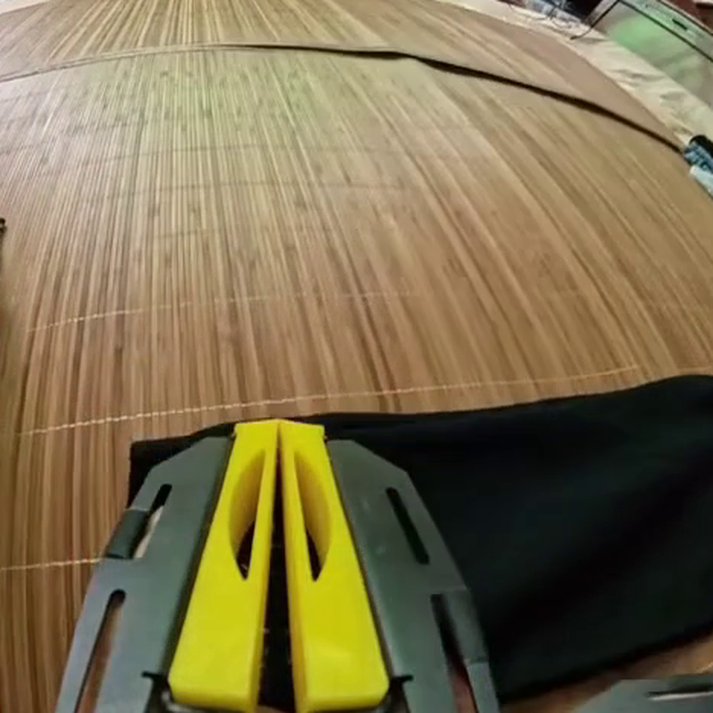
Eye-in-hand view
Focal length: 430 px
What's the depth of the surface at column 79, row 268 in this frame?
The surface at column 79, row 268 sits about 27.5 cm away.

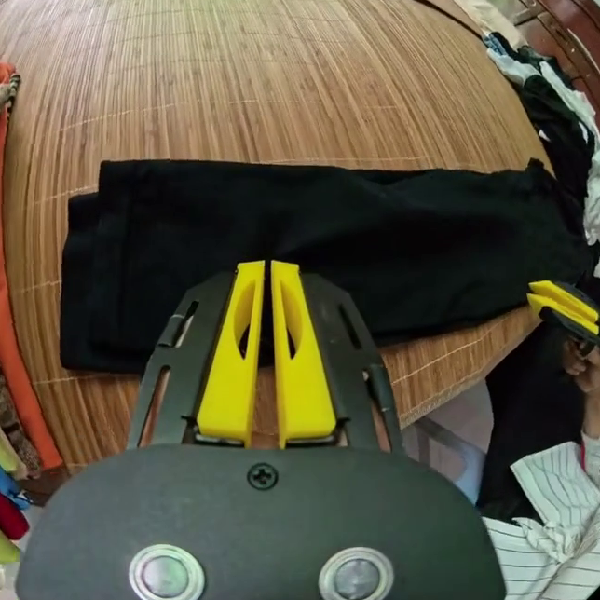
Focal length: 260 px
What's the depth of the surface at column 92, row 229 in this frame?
The surface at column 92, row 229 sits about 16.6 cm away.

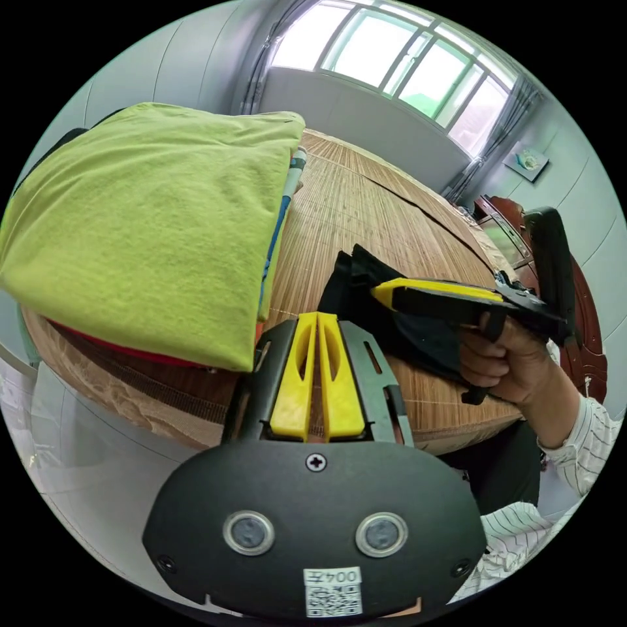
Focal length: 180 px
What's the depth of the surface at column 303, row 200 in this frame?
The surface at column 303, row 200 sits about 38.1 cm away.

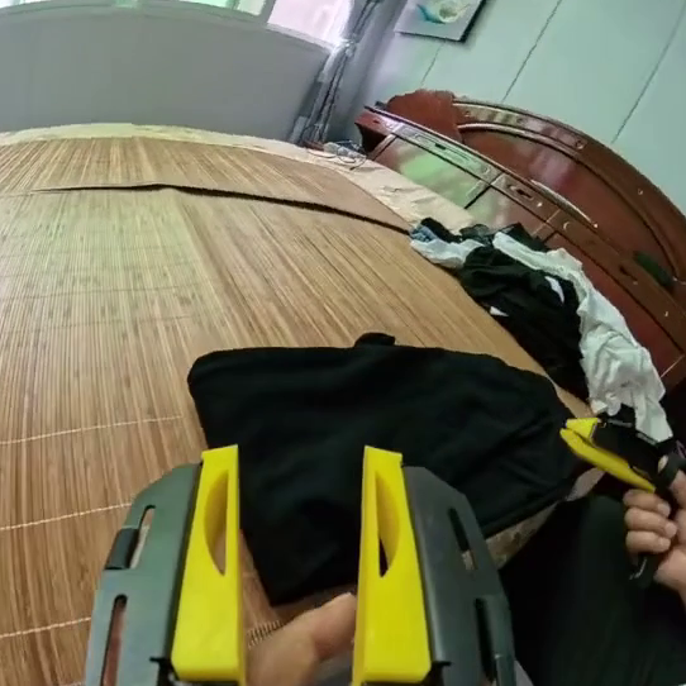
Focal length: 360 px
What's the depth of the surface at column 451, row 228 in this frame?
The surface at column 451, row 228 sits about 147.7 cm away.

